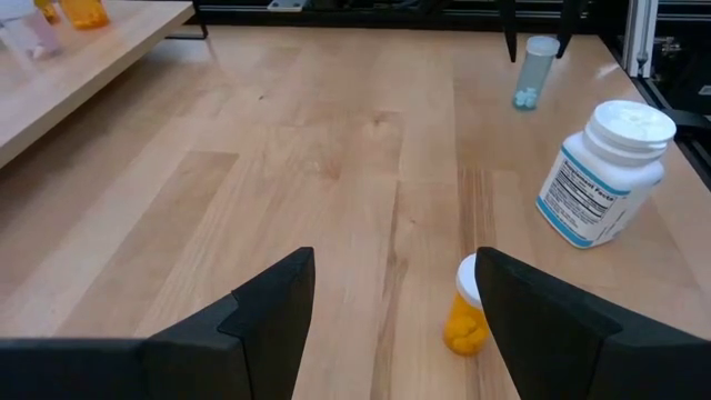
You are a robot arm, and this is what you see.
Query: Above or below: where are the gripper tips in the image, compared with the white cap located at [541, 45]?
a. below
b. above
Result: a
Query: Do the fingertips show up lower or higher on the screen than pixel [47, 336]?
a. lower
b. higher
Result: b
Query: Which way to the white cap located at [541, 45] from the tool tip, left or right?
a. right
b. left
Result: a
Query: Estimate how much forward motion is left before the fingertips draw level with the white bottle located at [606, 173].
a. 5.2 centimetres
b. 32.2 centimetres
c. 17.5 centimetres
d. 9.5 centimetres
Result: d
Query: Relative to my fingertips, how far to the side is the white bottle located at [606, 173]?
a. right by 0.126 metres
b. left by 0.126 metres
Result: a
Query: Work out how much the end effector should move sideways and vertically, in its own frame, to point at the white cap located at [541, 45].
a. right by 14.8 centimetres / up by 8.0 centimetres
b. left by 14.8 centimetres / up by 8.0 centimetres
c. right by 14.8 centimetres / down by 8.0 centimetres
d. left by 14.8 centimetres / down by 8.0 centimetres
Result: a
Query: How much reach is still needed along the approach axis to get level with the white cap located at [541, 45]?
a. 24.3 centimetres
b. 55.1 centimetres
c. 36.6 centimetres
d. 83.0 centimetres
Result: a
